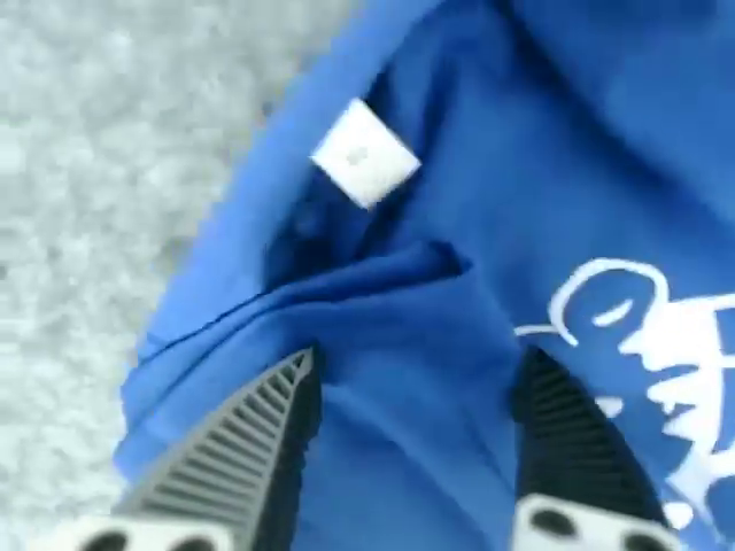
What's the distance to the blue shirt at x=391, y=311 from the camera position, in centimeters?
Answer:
13.0
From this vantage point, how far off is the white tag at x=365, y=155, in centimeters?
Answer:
11.7
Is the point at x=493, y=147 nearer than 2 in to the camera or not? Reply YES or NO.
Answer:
NO
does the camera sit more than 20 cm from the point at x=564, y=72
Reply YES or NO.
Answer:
NO
